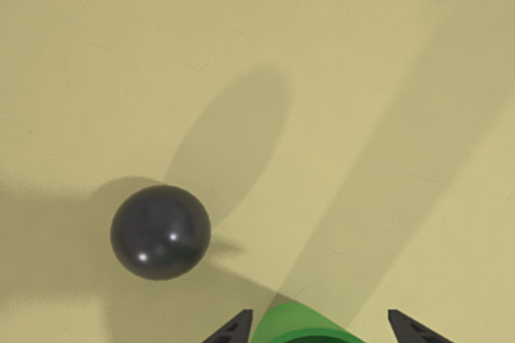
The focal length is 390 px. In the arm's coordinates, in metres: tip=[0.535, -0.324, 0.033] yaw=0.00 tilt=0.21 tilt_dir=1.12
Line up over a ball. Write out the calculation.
Ball: pixel (160, 233)
Going straight down, the gripper lands at: (297, 282)
Error right in the image ~ -0.078 m
Error up in the image ~ 0.033 m
Image right, in the arm's axes = (cos(yaw), sin(yaw)) = (cos(0.00), sin(0.00)) = (1.000, 0.000)
Image up, in the arm's axes = (-sin(yaw), cos(yaw)) = (0.000, 1.000)
Move = error right * image right + error up * image up = -0.078 * (1.000, 0.000) + 0.033 * (0.000, 1.000) = (-0.078, 0.033) m
New position = tip + move = (0.535, -0.324) + (-0.078, 0.033) = (0.457, -0.291) m
Distance to move = sqrt((-0.078)**2 + 0.033**2) = 0.085 m
Already lined up (within 0.02 m)? 0.085 >= 0.02, so no
